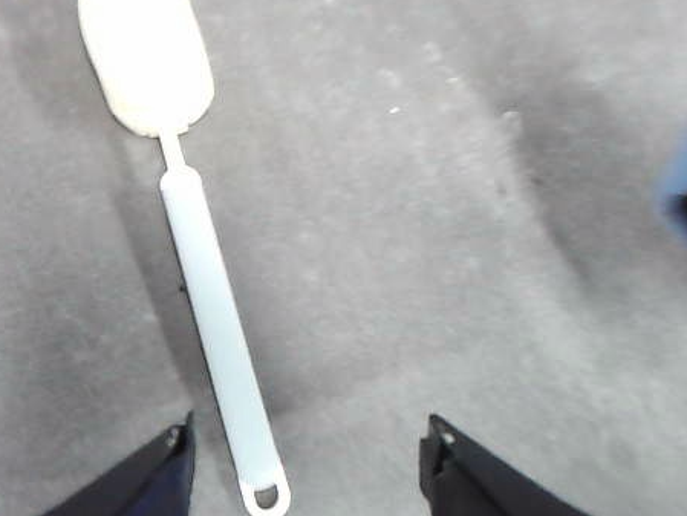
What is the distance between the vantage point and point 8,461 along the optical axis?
0.271 meters

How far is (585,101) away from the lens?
0.457 metres

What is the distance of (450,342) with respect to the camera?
0.349 m

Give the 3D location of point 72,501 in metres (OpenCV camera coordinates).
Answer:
(-0.038, 0.034, 0.094)

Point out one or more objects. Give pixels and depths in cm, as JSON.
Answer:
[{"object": "brush", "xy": [210, 300], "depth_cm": 30.7}]

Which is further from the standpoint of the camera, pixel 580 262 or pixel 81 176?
pixel 580 262

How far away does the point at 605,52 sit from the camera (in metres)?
0.484

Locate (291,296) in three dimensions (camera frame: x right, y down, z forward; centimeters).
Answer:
(-2.6, 1.9, 33.9)

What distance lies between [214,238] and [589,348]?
0.202 meters

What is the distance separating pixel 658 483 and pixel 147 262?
0.269 metres

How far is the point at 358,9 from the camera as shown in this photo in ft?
1.466

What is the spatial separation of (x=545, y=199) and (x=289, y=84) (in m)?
0.161

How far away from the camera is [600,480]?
0.334 meters

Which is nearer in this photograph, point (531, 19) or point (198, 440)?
point (198, 440)

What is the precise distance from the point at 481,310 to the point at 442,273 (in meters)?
0.027

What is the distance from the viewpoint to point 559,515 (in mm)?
91

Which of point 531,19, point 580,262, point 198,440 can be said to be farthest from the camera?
point 531,19

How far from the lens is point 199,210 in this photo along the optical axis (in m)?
0.323
